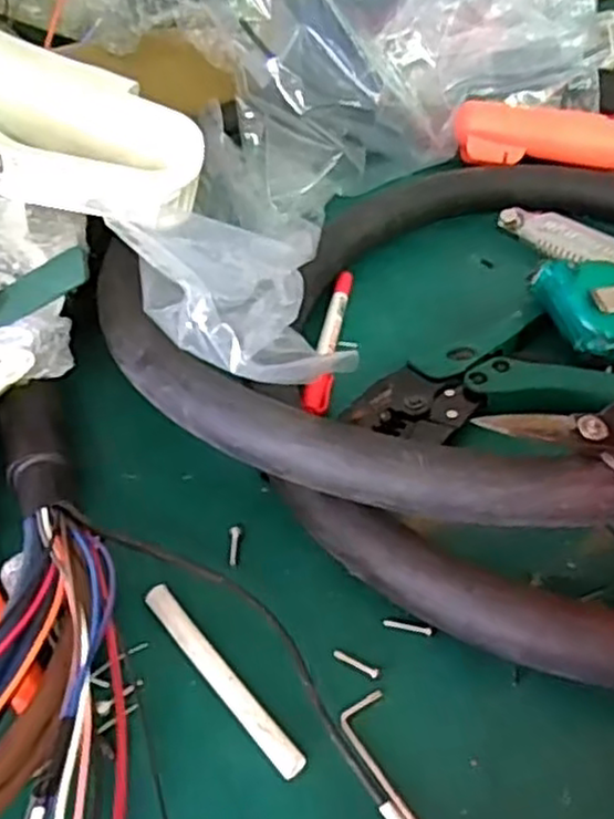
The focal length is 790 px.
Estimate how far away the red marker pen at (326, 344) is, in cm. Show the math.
Edge pixels: (340, 272), (312, 413)
Real size parallel to the image plane ≈ 9.0 cm
Size in pixels = √((340 - 312)² + (413 - 272)²) = 144 px
Distance from the camera = focal length × real size / size in pixels = 790 × 9.0 / 144 = 49.4 cm
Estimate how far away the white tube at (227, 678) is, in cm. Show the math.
Edge pixels: (150, 591), (300, 774)
Real size parallel to the image plane ≈ 10.0 cm
Size in pixels = √((300 - 150)² + (774 - 591)²) = 237 px
Distance from the camera = focal length × real size / size in pixels = 790 × 10.0 / 237 = 33.3 cm
